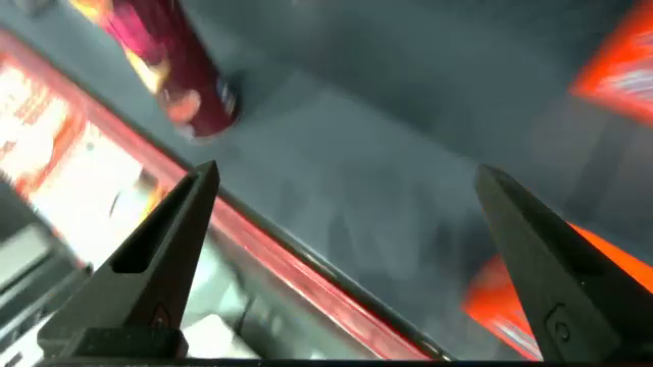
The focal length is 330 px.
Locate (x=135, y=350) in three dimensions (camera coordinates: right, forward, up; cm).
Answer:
(-3.4, 6.1, -3.1)

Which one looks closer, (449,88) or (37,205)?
(449,88)

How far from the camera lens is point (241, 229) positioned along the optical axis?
29.4 centimetres

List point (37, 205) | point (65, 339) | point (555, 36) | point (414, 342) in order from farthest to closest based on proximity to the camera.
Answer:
point (37, 205)
point (555, 36)
point (414, 342)
point (65, 339)

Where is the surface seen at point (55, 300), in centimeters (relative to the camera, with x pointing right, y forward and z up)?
(-32.3, 40.4, -14.4)

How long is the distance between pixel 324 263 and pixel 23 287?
0.38 meters

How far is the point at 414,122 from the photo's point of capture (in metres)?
0.31

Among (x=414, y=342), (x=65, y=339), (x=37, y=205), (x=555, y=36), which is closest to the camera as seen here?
(x=65, y=339)

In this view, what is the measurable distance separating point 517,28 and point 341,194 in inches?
9.93

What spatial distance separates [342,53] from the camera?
0.35 m

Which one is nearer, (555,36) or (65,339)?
(65,339)

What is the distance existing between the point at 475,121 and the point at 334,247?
17.3 centimetres

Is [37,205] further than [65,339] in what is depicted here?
Yes

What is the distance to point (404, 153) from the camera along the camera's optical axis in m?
0.30

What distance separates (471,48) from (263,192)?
25.3cm

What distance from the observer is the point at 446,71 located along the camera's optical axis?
329mm

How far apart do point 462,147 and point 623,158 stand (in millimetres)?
129

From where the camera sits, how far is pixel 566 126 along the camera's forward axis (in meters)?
0.29

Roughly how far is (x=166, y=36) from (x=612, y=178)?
358mm

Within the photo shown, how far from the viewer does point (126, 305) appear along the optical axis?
2.68 inches

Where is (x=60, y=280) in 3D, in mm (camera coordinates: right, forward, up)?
(-324, 412, -123)

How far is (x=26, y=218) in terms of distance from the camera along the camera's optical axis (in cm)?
43.8

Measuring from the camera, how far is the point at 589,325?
0.228ft
